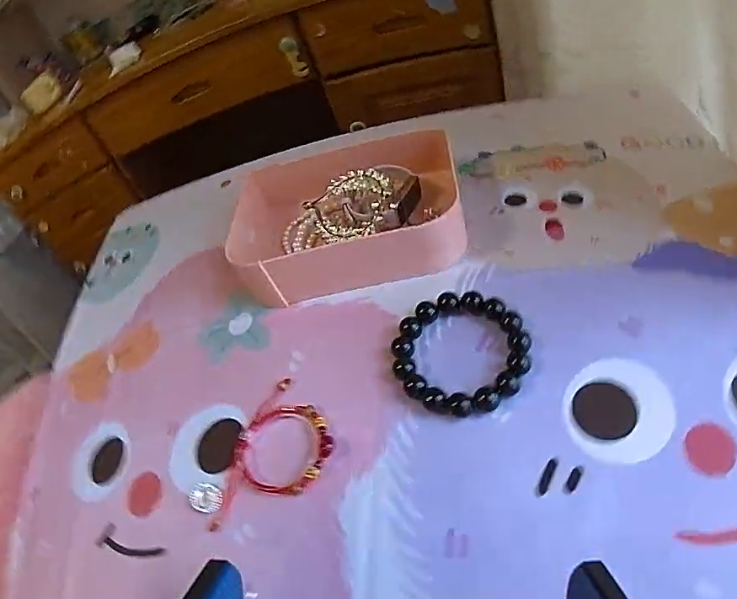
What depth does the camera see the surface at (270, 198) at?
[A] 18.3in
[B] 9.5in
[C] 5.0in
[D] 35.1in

A

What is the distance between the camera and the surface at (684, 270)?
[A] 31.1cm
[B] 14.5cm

A

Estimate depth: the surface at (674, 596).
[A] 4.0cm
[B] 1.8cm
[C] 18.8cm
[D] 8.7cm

C

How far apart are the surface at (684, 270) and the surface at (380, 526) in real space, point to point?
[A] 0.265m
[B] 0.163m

A

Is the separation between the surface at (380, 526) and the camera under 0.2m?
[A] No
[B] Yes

A

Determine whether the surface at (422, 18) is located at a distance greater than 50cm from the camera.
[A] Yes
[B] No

A

